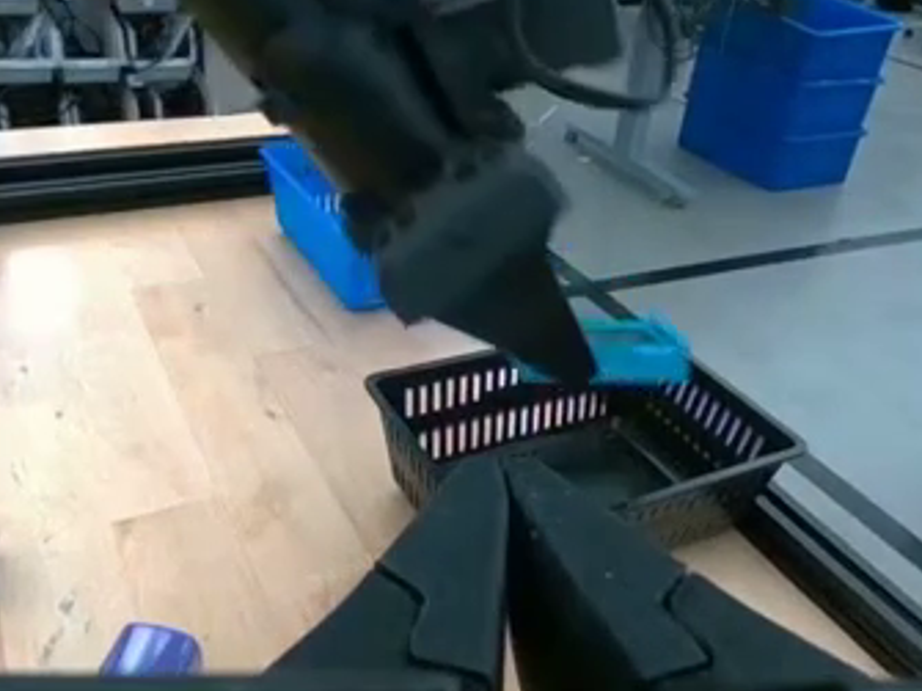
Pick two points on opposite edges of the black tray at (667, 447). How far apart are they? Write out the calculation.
Actual size ≈ 16.0 cm
Edge pixels: (385, 434), (786, 461)
Size in the image = √((786 - 385)² + (461 - 434)²) = 402 px
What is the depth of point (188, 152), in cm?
67.6
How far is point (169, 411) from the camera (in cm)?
43.7
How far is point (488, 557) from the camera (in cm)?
7.7
